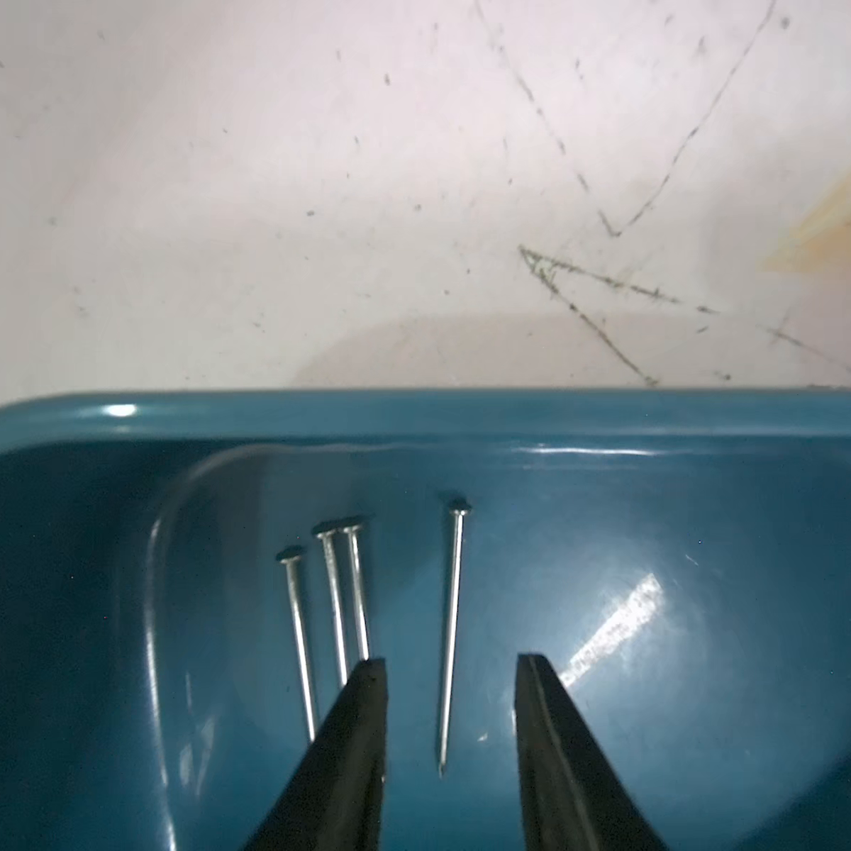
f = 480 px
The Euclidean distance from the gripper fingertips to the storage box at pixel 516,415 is 2.4 in.
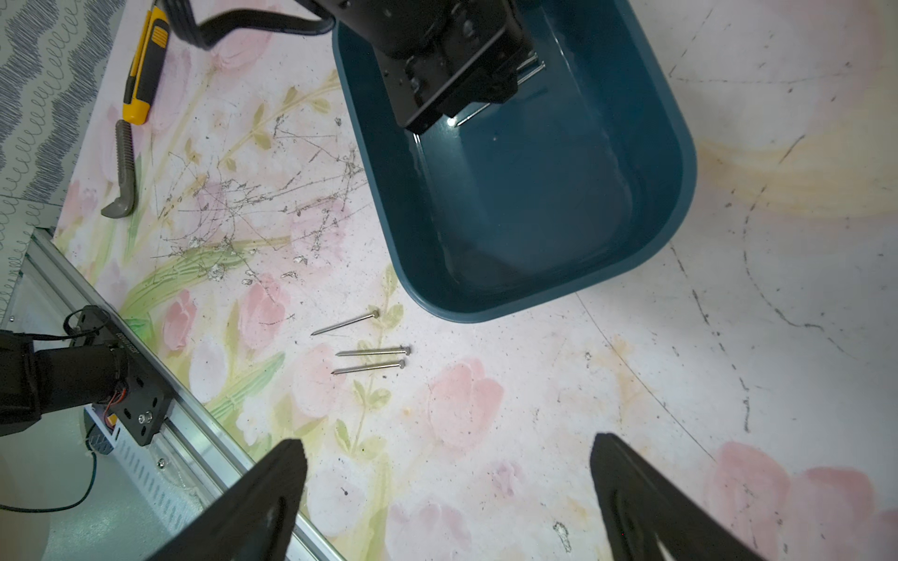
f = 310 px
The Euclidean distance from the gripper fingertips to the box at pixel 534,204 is 7.1 in.
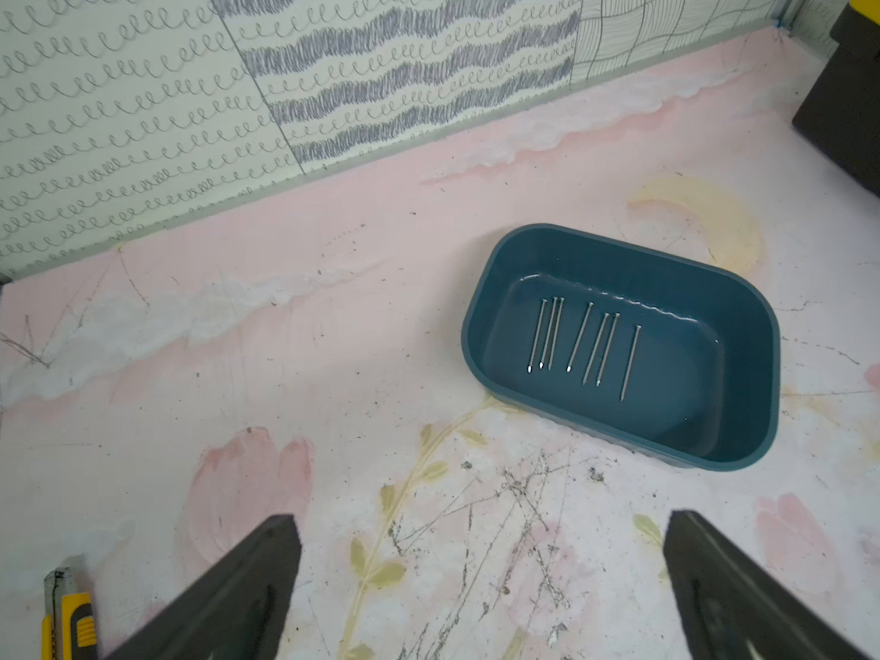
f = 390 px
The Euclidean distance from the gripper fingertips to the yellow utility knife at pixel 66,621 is 15.8 in.
